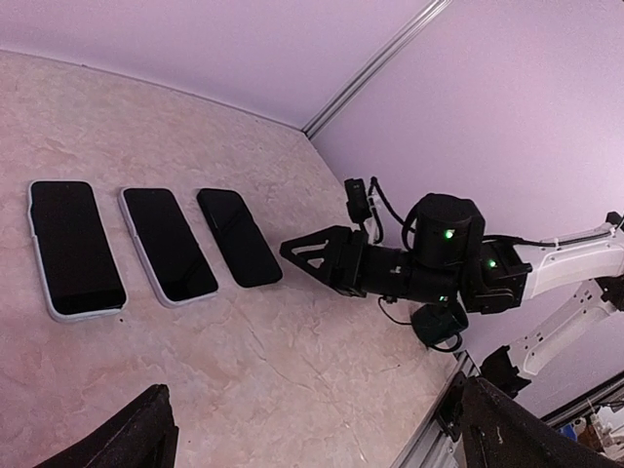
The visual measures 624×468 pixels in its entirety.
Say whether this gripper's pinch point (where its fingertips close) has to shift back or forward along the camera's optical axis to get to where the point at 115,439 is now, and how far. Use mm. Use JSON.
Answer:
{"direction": "back", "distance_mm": 34}

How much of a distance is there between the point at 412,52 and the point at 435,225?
0.701m

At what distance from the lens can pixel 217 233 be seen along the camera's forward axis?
1.369 feet

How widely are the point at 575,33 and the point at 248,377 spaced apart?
0.968 metres

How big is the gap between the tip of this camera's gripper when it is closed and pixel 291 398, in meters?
0.276

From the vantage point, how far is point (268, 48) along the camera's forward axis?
2.144 ft

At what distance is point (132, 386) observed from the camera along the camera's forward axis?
23.3 centimetres

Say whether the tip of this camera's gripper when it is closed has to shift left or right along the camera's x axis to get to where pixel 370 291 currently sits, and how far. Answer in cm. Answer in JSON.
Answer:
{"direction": "right", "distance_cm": 6.3}

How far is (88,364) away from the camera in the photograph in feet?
0.714

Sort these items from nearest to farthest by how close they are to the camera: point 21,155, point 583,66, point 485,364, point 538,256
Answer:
point 21,155
point 538,256
point 485,364
point 583,66

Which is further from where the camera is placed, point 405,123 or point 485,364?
point 405,123

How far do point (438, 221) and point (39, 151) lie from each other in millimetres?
431

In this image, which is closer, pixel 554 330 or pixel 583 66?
pixel 554 330

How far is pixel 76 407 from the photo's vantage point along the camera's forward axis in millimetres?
189

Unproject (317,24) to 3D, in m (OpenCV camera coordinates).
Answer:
(0.009, -0.460, 0.661)

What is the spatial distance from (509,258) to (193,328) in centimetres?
34.4

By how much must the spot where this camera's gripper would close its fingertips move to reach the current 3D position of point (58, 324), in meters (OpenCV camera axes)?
(-0.206, 0.021, 0.123)

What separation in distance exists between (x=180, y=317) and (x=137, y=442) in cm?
25.9

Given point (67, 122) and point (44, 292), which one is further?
point (67, 122)

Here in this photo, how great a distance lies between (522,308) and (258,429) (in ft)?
2.165

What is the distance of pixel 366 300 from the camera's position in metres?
0.582

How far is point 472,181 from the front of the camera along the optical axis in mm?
746

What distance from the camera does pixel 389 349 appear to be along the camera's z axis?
532 millimetres

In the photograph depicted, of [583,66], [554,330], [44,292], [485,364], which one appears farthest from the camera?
[583,66]

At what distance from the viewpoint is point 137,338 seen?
0.265 metres

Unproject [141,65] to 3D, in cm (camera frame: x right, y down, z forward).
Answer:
(-31.3, -30.8, 52.4)

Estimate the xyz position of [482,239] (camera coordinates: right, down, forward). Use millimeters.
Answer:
(176, 5, 331)
